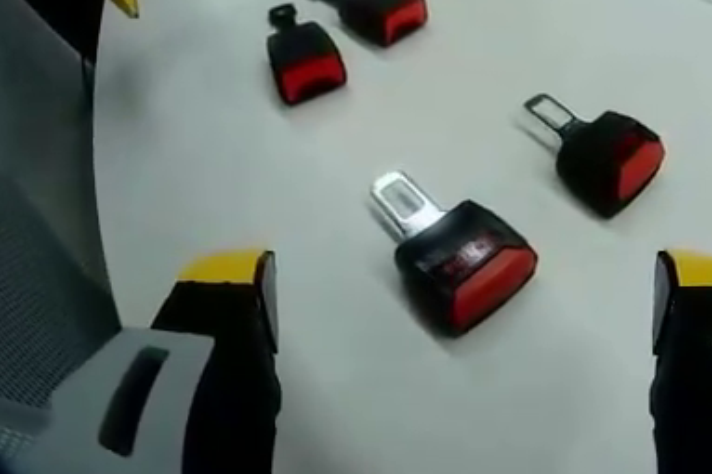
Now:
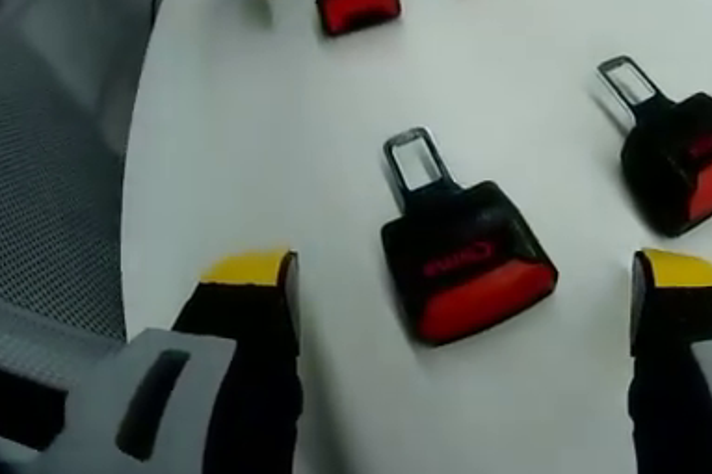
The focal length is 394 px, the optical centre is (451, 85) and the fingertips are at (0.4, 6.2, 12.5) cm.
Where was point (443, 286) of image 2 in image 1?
[461, 278]
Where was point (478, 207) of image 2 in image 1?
[466, 219]
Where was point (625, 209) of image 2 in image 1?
[567, 204]
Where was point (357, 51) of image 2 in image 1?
[315, 116]
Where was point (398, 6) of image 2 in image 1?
[344, 74]
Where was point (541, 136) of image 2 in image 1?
[489, 163]
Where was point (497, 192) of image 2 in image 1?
[475, 207]
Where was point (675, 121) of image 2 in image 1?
[593, 134]
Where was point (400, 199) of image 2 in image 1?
[390, 230]
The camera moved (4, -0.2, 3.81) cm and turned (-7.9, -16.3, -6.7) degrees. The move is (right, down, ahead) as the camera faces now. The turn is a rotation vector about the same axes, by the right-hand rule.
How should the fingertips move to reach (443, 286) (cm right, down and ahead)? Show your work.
Match in image 1: (461, 278)
Lens distortion: large, but it has little effect on this depth
With the camera's turn undone = (461, 278) rotated by (7.9, 16.3, 6.7) degrees = (553, 227)
Parallax in x = 553 - 443 = 110 px
Pixels from centre = 553 - 451 = 102 px
Depth = (focal length * move right - pixels from centre * move ahead) / parallax = (394 * 4 - 102 * 3.81) / 110 = (1576 - 388.62) / 110 = 1187.38 / 110 = 10.8 cm
Right of the camera: about -0.2 cm
Down from the camera: about 6.1 cm
Offset = (right, down, depth) - fingertips = (-0.2, 6.1, 10.8) - (0.4, 6.2, 12.5) = (-0.6, -0.1, -1.7) cm
Would closing now pinch that exact spot? yes
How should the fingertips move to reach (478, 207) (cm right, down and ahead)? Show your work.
Match in image 1: (466, 219)
Lens distortion: small
With the camera's turn undone = (466, 219) rotated by (7.9, 16.3, 6.7) degrees = (567, 173)
Parallax in x = 567 - 478 = 89 px
Pixels from centre = 567 - 451 = 116 px
Depth = (focal length * move right - pixels from centre * move ahead) / parallax = (394 * 4 - 116 * 3.81) / 89 = (1576 - 441.96) / 89 = 1134.04 / 89 = 12.7 cm
Right of the camera = (x - centre x) * depth / focal length = (478 - 451) * 12.7 / 394 = 0.9 cm
Down from the camera = (y - centre y) * depth / focal length = (207 - 85) * 12.7 / 394 = 3.9 cm
Offset = (right, down, depth) - fingertips = (0.9, 3.9, 12.7) - (0.4, 6.2, 12.5) = (0.5, -2.3, 0.2) cm
Would closing now pinch that exact spot? no
